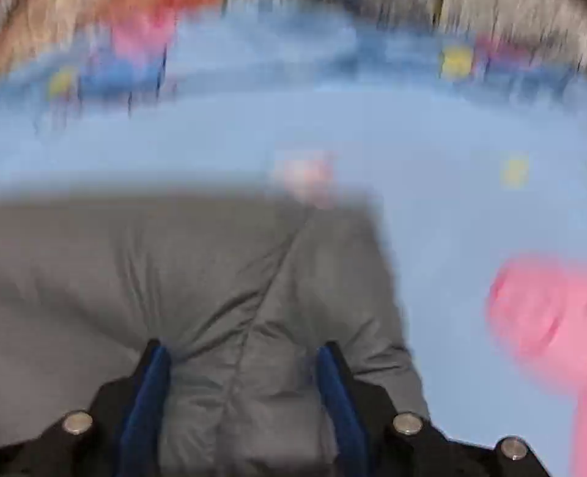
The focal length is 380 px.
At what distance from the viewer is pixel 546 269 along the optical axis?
0.227 meters

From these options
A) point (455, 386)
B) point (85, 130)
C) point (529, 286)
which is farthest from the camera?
point (85, 130)

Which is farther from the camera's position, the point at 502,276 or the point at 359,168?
the point at 359,168

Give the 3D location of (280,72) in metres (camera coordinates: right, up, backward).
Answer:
(-0.011, 0.217, -0.461)

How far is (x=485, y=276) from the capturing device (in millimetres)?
228

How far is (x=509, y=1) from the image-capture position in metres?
0.429

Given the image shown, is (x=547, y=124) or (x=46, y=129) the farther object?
(x=46, y=129)

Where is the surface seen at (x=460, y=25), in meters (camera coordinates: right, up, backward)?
(0.248, 0.304, -0.442)

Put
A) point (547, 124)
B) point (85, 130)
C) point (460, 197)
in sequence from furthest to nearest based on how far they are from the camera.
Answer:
point (85, 130)
point (547, 124)
point (460, 197)

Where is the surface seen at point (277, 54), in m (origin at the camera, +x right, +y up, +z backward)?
(-0.015, 0.245, -0.461)

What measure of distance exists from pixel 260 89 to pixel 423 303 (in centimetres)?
33.2

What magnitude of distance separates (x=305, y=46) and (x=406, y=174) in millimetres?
262

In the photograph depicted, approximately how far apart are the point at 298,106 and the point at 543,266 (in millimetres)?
293

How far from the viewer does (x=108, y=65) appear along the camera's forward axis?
0.476 metres

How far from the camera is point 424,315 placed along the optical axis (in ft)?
0.698

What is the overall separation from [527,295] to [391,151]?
0.175m

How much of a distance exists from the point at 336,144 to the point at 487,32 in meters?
0.344

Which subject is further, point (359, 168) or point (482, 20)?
point (482, 20)

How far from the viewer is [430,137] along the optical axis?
34.2cm

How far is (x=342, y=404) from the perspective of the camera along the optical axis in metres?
0.087

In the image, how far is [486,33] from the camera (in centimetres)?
44.0

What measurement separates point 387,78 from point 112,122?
35.0cm

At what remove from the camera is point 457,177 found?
0.301 m
